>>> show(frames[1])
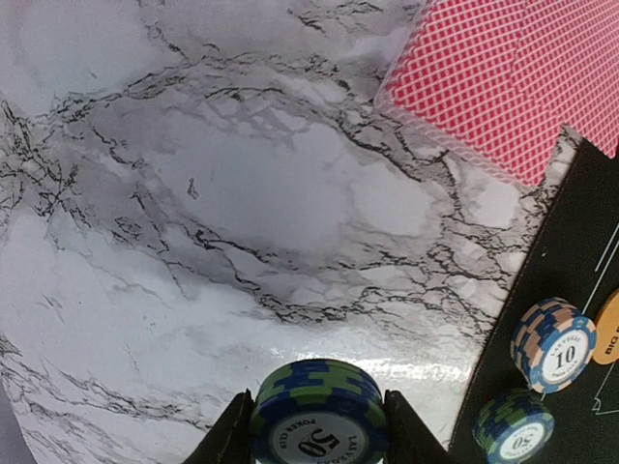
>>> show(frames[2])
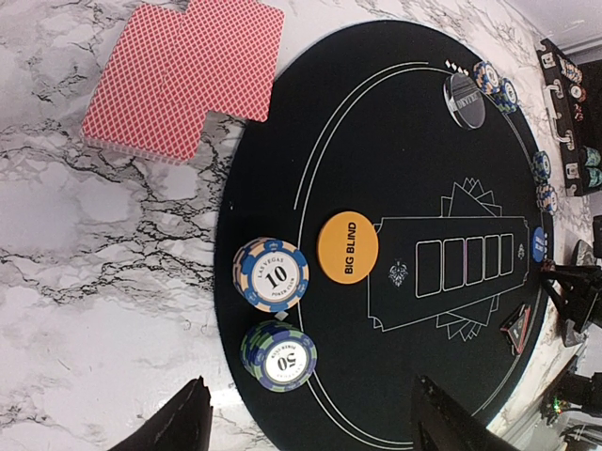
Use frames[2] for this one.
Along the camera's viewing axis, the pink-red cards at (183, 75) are 6.0 inches out.
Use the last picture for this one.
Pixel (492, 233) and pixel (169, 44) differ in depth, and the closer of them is pixel (169, 44).
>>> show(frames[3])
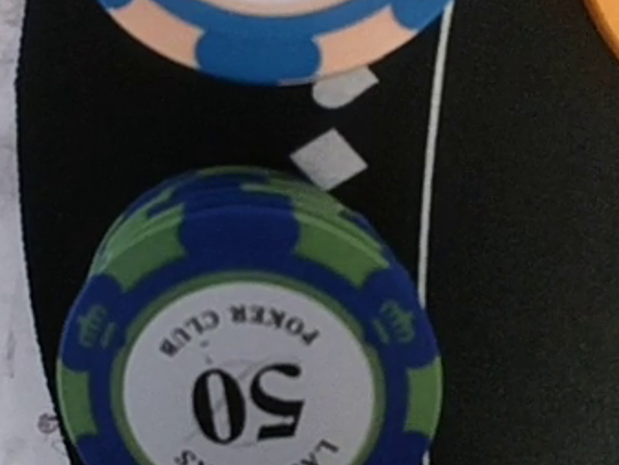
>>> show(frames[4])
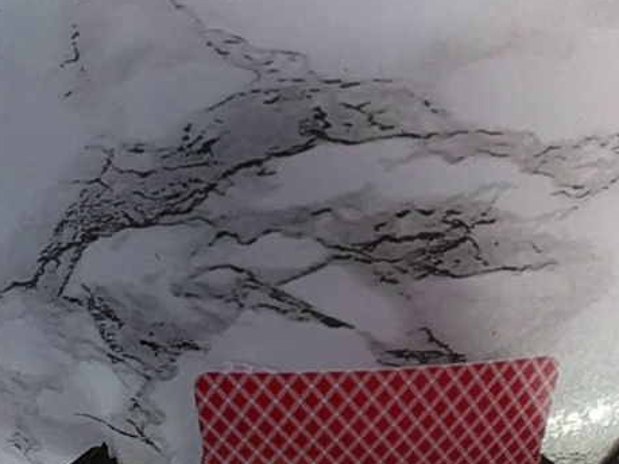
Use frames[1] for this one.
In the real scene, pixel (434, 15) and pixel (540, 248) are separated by 4.1 inches, point to point.
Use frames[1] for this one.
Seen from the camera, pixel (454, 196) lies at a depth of 4.7 inches.
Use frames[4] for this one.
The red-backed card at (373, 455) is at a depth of 3.0 inches.
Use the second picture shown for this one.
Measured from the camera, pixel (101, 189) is 5.9 inches away.
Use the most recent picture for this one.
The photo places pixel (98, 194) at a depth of 3.2 inches.
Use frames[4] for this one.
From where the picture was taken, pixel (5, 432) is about 3.8 inches away.
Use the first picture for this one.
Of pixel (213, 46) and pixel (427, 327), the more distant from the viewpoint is pixel (427, 327).
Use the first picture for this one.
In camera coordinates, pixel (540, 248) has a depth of 4.7 inches.
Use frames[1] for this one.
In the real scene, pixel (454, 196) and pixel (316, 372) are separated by 3.3 inches, point to point.
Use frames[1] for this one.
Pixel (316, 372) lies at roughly 3.2 inches from the camera.
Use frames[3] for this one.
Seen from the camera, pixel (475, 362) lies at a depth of 3.2 inches.
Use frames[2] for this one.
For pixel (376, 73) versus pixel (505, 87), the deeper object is pixel (505, 87).
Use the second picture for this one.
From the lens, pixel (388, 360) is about 9.2 inches away.
